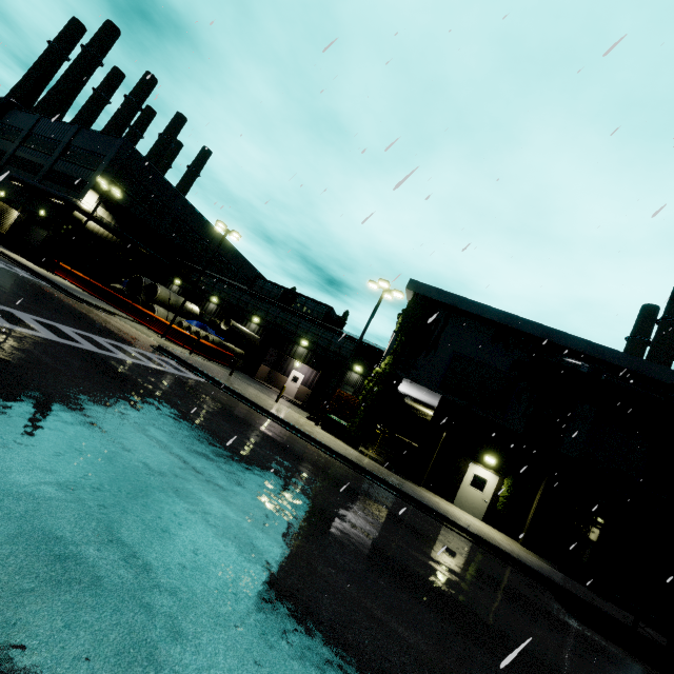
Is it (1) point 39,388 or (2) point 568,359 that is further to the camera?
(2) point 568,359

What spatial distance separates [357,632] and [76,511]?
3.78 meters

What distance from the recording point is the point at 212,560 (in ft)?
14.0

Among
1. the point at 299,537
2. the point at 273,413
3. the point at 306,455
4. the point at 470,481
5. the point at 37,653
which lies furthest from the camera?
the point at 470,481

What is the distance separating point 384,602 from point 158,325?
26557 millimetres

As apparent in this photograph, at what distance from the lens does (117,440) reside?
6.13 metres

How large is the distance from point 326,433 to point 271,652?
1664 cm

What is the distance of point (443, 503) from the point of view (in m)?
16.5

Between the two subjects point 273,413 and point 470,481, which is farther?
point 470,481

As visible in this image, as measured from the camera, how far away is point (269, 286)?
3956 cm

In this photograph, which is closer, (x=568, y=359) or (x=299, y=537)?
(x=299, y=537)

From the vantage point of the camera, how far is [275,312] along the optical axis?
114 ft

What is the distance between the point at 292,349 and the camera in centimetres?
3291

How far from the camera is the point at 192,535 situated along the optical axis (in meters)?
4.57

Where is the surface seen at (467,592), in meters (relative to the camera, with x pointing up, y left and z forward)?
(-5.78, -2.94, 7.62)

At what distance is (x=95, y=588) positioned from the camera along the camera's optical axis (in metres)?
3.10

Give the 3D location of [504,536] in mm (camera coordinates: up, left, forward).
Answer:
(-9651, -8123, 16297)

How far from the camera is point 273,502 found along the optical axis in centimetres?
697

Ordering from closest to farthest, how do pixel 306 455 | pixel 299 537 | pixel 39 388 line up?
pixel 299 537 → pixel 39 388 → pixel 306 455

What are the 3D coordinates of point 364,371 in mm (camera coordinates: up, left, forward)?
(-3083, -2514, 30359)

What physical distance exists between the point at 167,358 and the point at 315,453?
1022 cm

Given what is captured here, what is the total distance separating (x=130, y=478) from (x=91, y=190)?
3853 centimetres

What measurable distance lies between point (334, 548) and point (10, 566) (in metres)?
4.89
